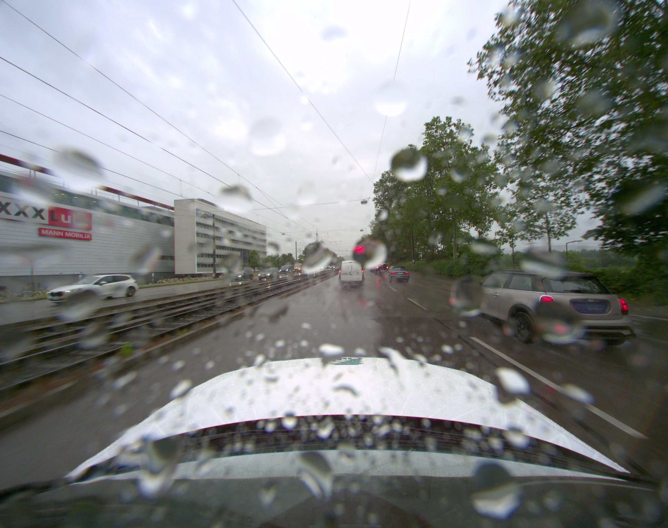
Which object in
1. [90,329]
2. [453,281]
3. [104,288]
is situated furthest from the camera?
[453,281]

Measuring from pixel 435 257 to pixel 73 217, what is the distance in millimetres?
85456

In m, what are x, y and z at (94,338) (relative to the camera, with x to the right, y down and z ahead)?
(-6.49, 2.00, 6.65)

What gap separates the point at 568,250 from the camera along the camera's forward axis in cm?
417

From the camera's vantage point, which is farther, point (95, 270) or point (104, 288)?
point (95, 270)

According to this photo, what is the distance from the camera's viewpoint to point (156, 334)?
7236 mm

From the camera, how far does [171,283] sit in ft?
113

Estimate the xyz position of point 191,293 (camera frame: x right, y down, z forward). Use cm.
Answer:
(-961, 196, 1632)

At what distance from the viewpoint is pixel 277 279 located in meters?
32.5

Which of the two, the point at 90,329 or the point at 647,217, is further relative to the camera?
the point at 647,217

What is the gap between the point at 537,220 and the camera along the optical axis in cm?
1501

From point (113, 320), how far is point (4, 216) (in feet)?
241

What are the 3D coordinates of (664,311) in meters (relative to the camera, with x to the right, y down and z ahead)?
(9.30, 1.39, 7.14)

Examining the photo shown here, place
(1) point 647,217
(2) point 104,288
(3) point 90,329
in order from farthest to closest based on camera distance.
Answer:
(2) point 104,288 > (1) point 647,217 > (3) point 90,329

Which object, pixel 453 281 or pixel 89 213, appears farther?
pixel 89 213

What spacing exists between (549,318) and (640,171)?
7.79 m

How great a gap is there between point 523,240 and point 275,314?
1561cm

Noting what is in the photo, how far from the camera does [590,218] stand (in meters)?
10.1

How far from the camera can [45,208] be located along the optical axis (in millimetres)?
57286

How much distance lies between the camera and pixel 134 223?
7988 centimetres

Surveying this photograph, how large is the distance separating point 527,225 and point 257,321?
14.9 metres

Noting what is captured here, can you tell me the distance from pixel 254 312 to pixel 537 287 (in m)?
7.39

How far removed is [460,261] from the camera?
25025 millimetres
